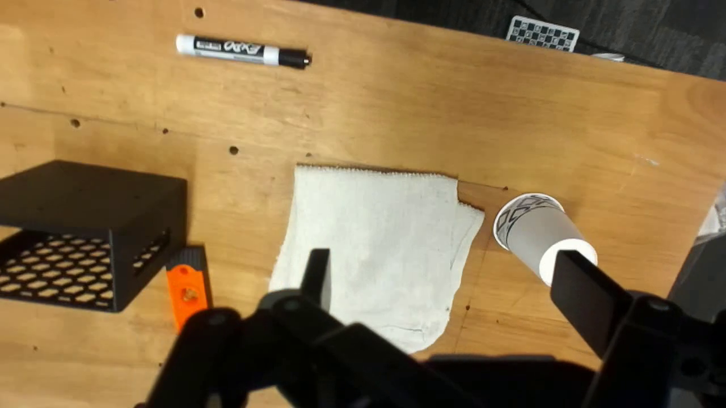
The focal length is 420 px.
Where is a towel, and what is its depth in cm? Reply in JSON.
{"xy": [378, 249], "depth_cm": 47.1}
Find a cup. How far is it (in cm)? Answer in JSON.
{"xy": [535, 238], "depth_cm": 38.8}
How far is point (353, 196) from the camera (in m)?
0.443
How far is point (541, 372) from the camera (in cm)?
9.1
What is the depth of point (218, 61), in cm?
39.9
